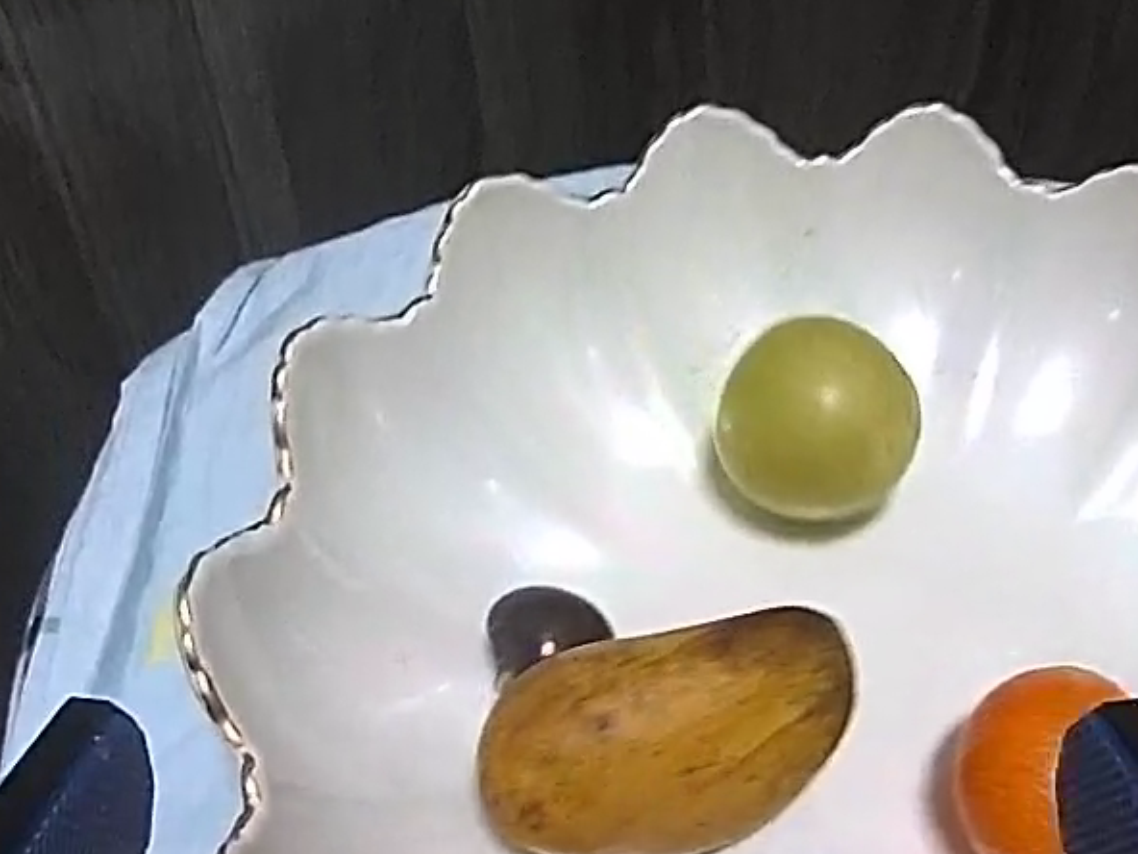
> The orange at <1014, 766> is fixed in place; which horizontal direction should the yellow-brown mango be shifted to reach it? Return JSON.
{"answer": "right"}
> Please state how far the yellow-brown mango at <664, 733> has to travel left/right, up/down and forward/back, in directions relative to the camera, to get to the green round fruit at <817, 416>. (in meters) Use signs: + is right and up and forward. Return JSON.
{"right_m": 0.037, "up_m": 0.056, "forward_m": 0.052}
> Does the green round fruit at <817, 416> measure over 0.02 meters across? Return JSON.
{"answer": true}
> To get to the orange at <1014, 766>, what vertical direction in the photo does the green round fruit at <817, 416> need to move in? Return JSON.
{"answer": "down"}
